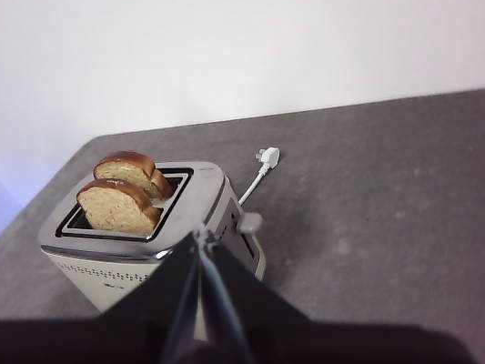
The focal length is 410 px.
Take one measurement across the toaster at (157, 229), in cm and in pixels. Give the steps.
Actual span ≈ 25.5 cm
Edges: (44, 252), (243, 212)
Span in pixels = sqrt((243 - 44)^2 + (252 - 212)^2) = 203 px
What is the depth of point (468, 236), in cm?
49.1
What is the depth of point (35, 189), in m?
1.532
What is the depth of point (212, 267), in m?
0.104
